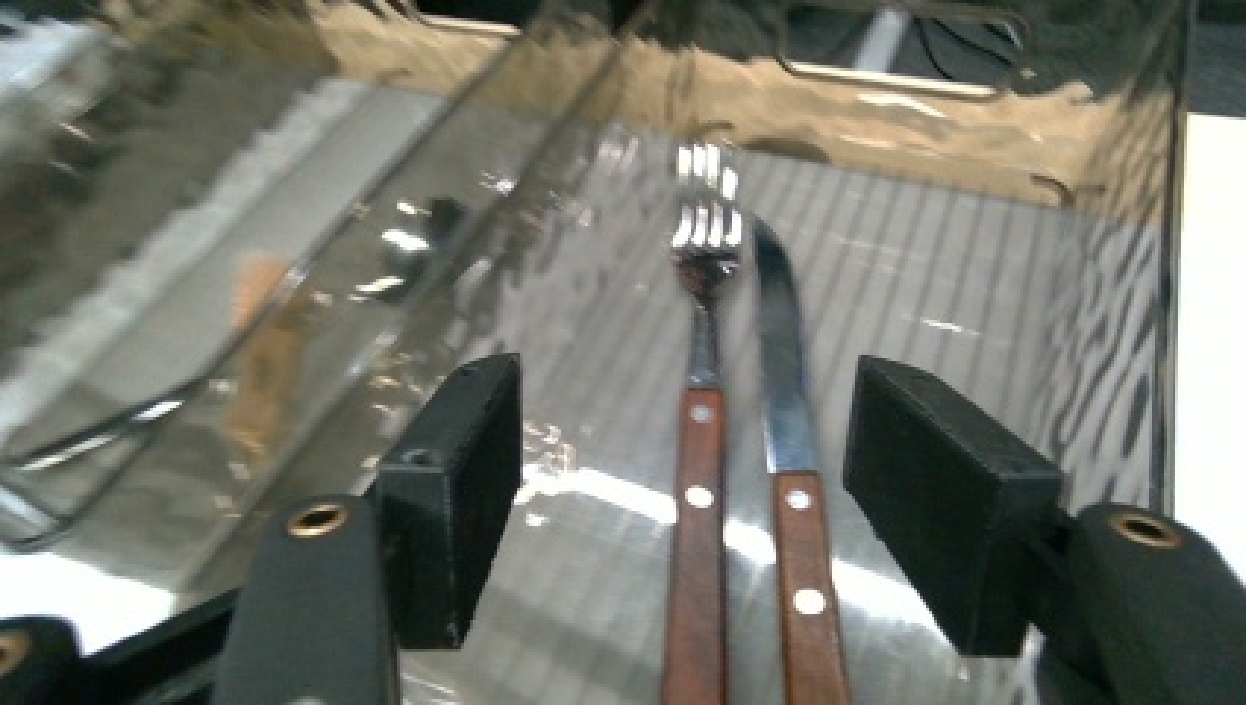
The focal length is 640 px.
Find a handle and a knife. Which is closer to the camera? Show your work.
Handle: at (694, 674), depth ≈ 15.7 cm
Knife: at (780, 312), depth ≈ 22.1 cm
Depths: 15.7 < 22.1
Answer: handle
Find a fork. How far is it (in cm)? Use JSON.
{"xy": [706, 227], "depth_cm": 25.2}
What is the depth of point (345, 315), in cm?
18.1
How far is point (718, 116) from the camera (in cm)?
27.4
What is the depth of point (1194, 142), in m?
0.232
